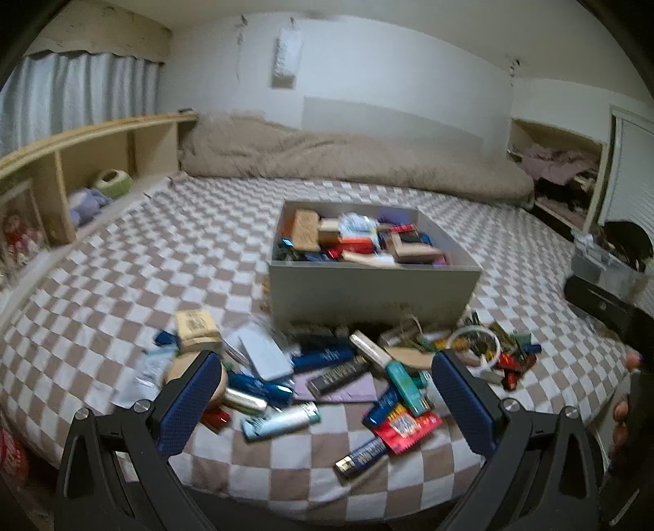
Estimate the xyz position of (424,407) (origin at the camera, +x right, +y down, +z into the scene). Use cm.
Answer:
(10.9, 13.8, 23.3)

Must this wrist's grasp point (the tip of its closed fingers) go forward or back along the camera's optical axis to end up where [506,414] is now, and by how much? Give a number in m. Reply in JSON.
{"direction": "back", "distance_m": 0.074}

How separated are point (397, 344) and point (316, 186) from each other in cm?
82.6

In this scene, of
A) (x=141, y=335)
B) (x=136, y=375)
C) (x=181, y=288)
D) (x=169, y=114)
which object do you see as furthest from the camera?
(x=169, y=114)

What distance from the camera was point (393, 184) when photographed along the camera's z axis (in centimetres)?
105.5

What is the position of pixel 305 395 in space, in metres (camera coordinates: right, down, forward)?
(-0.021, 0.123, 0.247)

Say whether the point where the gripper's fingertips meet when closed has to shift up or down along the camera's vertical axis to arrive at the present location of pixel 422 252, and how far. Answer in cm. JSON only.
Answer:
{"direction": "up", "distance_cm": 7.7}

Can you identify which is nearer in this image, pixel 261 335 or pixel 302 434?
pixel 302 434

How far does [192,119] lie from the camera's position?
0.95m

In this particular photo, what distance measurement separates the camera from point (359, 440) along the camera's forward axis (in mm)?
216

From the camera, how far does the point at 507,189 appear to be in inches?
40.49

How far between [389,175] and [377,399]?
3.332 ft

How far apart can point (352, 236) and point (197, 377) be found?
36.0cm

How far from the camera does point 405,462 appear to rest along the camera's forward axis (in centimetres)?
19.5

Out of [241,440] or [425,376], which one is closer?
[241,440]

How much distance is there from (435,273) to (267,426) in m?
0.27

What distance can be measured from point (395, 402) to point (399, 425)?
0.094ft

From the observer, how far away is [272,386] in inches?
9.72

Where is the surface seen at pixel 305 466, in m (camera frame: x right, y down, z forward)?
(-0.018, 0.177, 0.190)

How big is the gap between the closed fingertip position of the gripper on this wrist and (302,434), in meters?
0.15

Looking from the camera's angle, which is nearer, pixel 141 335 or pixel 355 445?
pixel 355 445

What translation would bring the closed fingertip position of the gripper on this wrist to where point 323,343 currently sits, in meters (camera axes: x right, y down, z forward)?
(-0.001, 0.044, 0.175)

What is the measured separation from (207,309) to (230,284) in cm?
7.5

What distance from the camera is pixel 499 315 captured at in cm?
40.0

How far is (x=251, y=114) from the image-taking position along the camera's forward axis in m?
1.01

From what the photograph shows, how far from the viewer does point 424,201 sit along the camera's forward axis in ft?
3.18

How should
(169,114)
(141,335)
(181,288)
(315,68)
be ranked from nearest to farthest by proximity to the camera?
(141,335)
(181,288)
(169,114)
(315,68)
